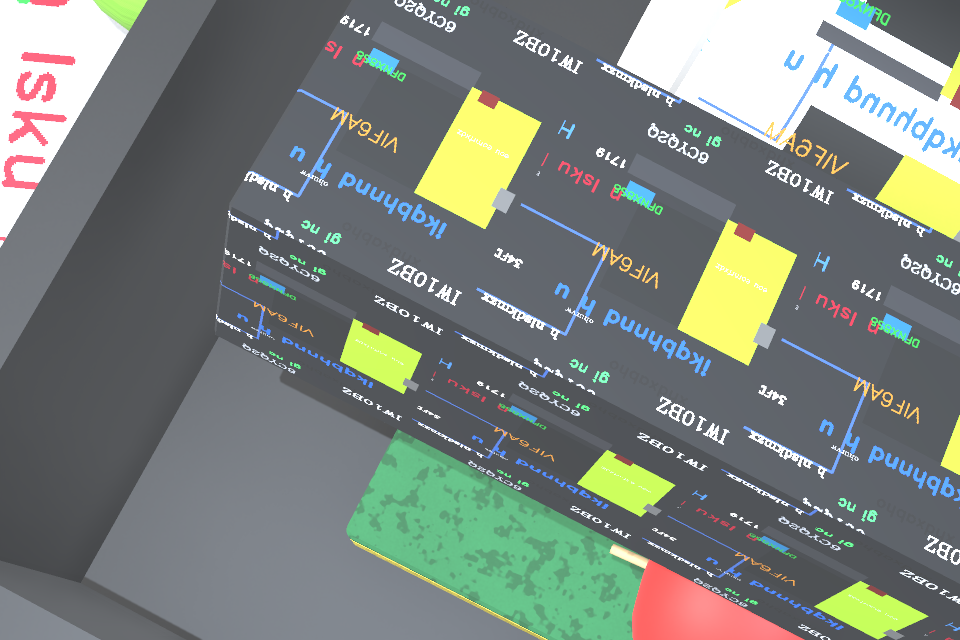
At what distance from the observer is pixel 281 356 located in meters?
0.379

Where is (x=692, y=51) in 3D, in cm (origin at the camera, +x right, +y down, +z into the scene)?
(5.3, -6.7, 44.0)

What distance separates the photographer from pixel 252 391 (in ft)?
1.733

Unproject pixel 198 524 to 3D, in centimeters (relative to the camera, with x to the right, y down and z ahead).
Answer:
(-8.3, 6.0, 52.0)

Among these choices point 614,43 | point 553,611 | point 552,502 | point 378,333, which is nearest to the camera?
point 378,333

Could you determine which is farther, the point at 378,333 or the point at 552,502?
the point at 552,502

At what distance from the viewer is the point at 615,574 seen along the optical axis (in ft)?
1.613

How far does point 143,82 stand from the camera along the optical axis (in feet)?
1.222

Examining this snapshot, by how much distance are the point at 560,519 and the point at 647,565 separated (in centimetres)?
7.4

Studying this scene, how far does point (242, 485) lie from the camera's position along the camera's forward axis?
52.3cm

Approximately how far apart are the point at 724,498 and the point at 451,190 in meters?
0.078

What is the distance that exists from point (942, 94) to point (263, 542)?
0.230 m

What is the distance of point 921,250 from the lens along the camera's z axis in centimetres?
34.4

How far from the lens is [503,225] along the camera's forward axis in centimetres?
33.0

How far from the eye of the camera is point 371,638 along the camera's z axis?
0.514 metres

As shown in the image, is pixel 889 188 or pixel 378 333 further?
pixel 889 188

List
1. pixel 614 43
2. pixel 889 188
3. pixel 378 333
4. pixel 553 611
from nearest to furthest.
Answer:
pixel 378 333 < pixel 889 188 < pixel 553 611 < pixel 614 43

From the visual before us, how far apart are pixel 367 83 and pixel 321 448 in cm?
20.9

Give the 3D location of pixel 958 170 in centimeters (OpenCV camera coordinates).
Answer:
(11.8, -3.7, 43.7)

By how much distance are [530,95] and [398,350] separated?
5.6 centimetres

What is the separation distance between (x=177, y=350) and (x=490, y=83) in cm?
18.2

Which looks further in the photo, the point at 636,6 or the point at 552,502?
the point at 636,6

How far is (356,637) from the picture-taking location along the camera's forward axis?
51.4 cm
